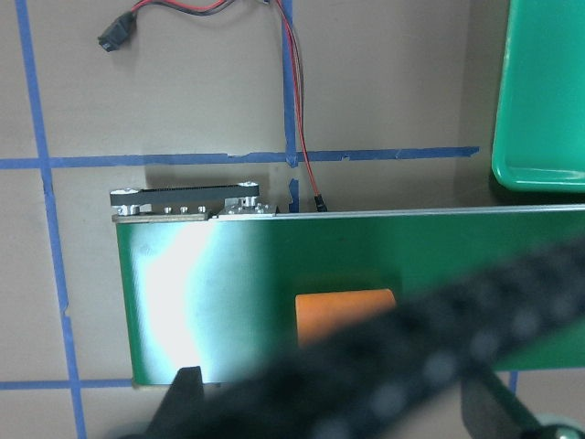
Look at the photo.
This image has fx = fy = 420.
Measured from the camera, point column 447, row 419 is 475 mm away.
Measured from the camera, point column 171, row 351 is 374 mm away.
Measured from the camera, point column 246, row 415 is 136 mm away.
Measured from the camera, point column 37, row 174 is 411 mm away.
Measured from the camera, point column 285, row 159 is 414 mm away.
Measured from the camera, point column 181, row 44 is 390 mm away.
